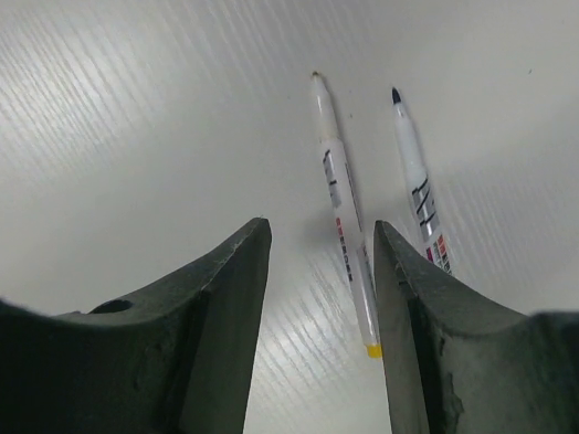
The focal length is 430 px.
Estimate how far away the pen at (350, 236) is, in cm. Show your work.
Real size ≈ 13.1 cm
Opposite edges: (314, 72), (377, 356)
Size in pixels = √((377 - 314)² + (356 - 72)²) = 291 px
Distance = focal length · real size / size in pixels = 430 · 13.1 / 291 = 19.4 cm
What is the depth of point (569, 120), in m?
0.199
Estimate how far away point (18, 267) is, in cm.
18.2
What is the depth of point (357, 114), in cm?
18.9
